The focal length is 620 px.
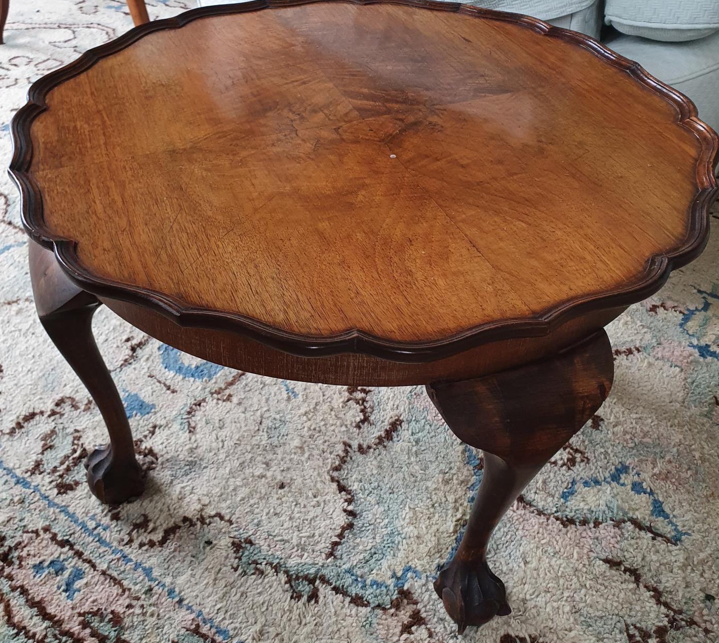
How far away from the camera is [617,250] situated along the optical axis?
474mm

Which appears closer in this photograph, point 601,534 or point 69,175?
point 69,175

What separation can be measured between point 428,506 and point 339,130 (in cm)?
45

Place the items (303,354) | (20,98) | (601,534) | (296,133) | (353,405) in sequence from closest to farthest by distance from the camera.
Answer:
1. (303,354)
2. (296,133)
3. (601,534)
4. (353,405)
5. (20,98)

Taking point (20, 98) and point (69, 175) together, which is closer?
point (69, 175)

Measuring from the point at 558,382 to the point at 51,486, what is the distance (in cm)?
61

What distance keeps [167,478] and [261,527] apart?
139mm

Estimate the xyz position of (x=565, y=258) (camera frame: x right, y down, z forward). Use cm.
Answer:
(15, -5, 46)

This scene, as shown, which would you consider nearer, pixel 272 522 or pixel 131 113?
pixel 131 113

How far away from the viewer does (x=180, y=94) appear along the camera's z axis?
0.63m

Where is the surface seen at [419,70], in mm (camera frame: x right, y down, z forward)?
(67, -281, 693)

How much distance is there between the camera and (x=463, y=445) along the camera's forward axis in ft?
2.67

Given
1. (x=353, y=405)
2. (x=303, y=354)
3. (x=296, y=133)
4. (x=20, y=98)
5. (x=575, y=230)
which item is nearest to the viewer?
(x=303, y=354)

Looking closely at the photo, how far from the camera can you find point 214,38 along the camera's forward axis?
741 mm

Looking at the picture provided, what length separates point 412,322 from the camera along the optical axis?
1.36 feet

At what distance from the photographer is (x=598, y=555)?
28.0 inches

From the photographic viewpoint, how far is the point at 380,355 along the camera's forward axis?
403 millimetres

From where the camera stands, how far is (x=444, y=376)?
46cm

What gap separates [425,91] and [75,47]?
1407mm

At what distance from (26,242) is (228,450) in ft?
2.02

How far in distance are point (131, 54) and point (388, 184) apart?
0.38 metres

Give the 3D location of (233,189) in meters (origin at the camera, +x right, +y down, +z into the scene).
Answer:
(-0.10, -0.11, 0.51)

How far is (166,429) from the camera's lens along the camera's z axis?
825 millimetres
